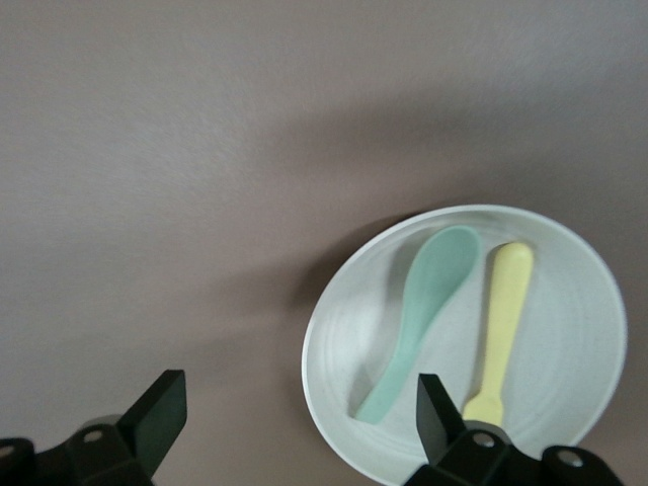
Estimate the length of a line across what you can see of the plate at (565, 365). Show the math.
Physical size ≈ 19.6 cm
Edges: (302, 370), (623, 306)
Size in pixels = √((623 − 302)² + (370 − 306)²) = 327 px
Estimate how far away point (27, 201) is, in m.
0.229
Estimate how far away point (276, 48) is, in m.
0.215
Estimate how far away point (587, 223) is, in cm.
25.0
